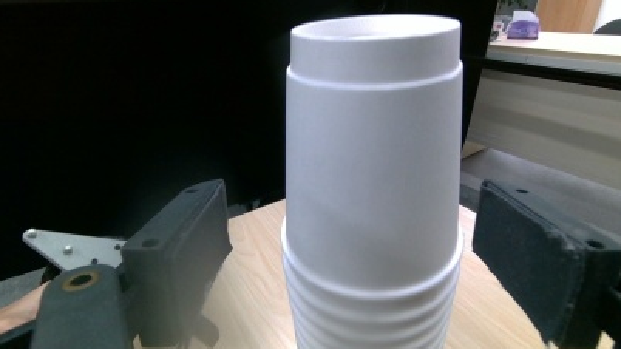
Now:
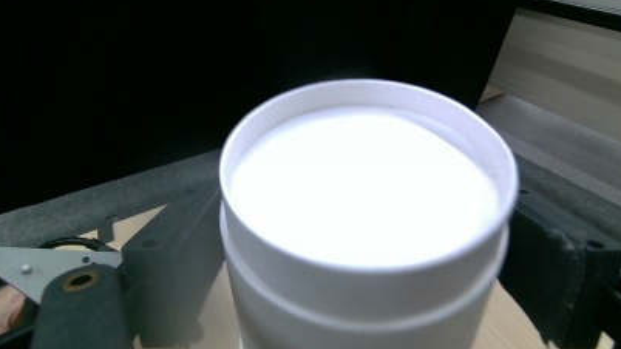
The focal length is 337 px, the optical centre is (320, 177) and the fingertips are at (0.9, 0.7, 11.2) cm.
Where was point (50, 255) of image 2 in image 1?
[88, 241]
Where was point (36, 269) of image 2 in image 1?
[75, 251]
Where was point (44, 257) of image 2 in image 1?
[82, 241]
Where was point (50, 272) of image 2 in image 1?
[87, 254]
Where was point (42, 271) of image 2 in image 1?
[80, 252]
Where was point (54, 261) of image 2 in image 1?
[91, 246]
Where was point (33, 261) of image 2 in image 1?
[73, 244]
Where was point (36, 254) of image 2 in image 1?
[76, 239]
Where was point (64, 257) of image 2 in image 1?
[99, 243]
